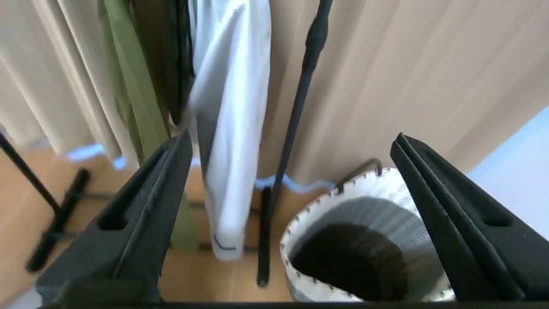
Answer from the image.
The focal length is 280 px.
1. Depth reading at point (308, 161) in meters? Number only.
1.096
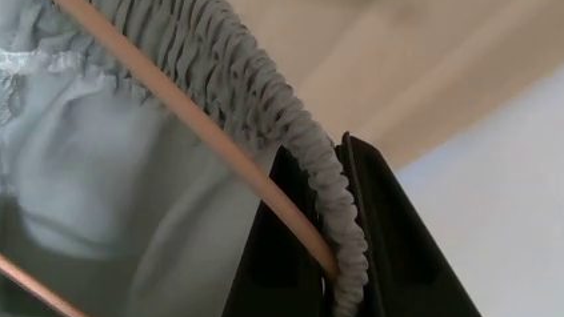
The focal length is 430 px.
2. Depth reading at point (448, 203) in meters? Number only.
0.926
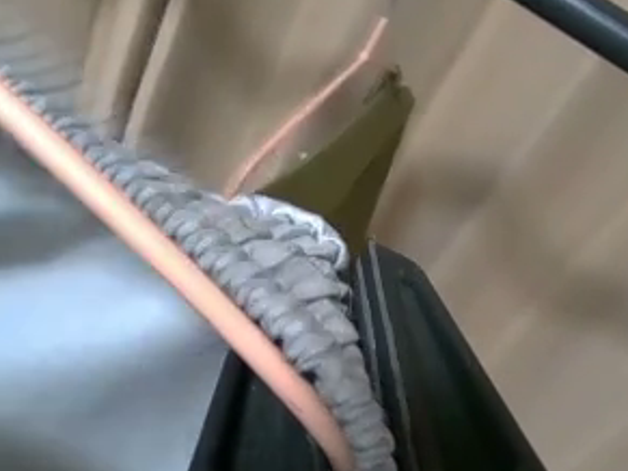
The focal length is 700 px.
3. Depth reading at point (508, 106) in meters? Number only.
0.541
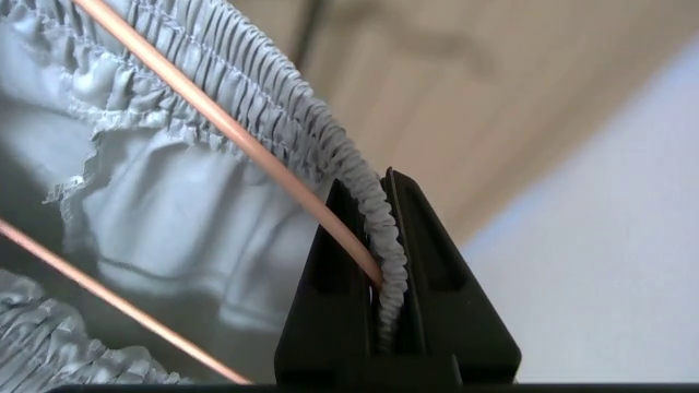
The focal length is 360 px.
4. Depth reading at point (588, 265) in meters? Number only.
0.796
